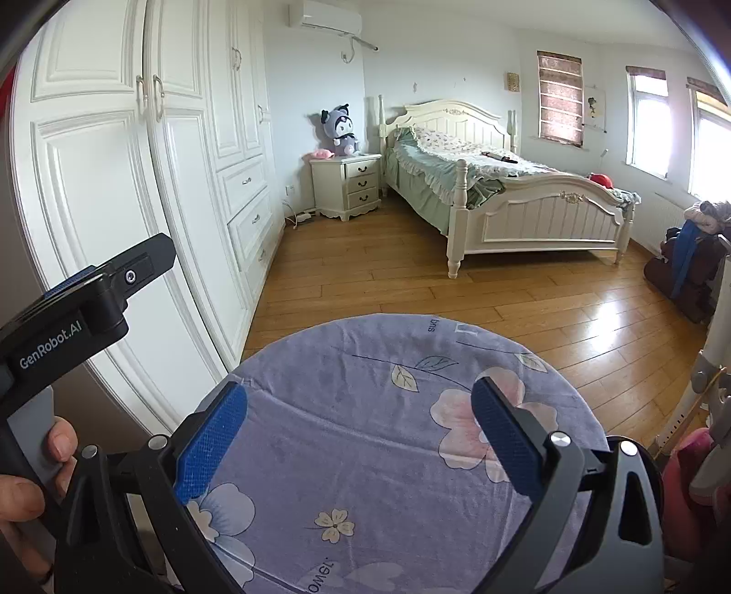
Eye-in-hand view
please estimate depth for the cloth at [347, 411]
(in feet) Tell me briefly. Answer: About 1.1 feet.
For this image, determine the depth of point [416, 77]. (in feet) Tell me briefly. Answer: About 8.0 feet from the camera.
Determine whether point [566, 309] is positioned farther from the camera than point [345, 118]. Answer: No
